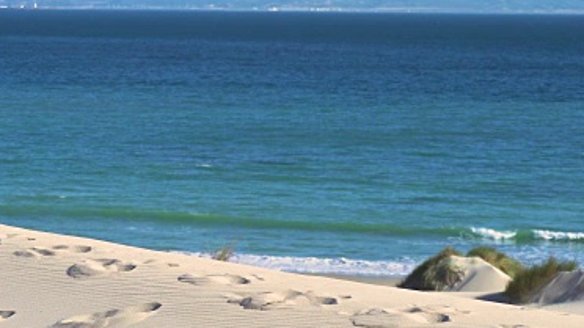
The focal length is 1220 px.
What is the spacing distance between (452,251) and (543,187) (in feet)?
37.1

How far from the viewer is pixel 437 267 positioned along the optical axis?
1491 cm

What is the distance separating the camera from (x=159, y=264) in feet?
37.4

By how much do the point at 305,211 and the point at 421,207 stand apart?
7.57ft

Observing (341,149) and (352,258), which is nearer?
(352,258)

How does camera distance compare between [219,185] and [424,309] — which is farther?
[219,185]

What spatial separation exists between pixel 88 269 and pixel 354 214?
12.4m

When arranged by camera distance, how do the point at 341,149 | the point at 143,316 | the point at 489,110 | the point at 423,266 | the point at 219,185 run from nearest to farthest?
the point at 143,316 < the point at 423,266 < the point at 219,185 < the point at 341,149 < the point at 489,110

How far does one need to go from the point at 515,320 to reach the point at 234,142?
77.4 feet

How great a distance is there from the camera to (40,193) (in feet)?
82.0

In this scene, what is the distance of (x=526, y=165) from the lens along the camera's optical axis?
29492 mm

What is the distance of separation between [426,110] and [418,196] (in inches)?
721

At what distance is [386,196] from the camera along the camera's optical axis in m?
24.8

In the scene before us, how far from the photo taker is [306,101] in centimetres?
4625

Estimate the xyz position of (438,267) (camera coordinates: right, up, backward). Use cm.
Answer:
(177, -125, -1490)

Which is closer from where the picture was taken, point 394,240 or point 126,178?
point 394,240

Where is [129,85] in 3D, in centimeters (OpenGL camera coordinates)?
(-714, 345, -5348)

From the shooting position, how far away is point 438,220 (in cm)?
2263

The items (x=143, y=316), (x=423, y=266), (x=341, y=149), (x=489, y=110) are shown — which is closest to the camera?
(x=143, y=316)

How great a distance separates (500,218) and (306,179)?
5.21 m

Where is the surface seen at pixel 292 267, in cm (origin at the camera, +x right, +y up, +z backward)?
(1, -155, -1837)

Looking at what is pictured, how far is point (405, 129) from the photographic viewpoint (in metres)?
36.6

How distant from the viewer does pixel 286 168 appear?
28.2m
